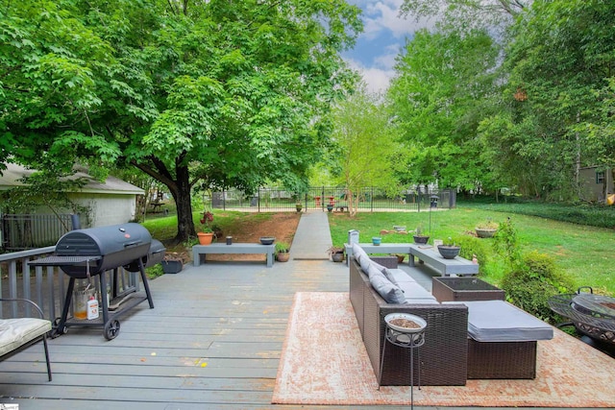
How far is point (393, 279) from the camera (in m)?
3.141
